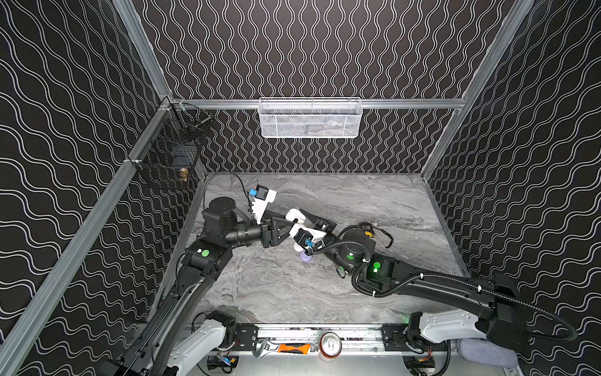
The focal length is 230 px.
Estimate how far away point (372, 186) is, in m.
1.177
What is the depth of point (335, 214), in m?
1.070
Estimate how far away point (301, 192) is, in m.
1.157
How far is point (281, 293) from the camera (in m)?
0.854
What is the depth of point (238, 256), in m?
0.943
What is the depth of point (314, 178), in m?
1.216
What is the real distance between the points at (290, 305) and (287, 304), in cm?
1.2
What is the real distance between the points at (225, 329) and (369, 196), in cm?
82.1
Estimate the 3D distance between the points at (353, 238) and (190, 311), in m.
0.359
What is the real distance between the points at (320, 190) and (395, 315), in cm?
61.6
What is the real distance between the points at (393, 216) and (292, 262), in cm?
50.4
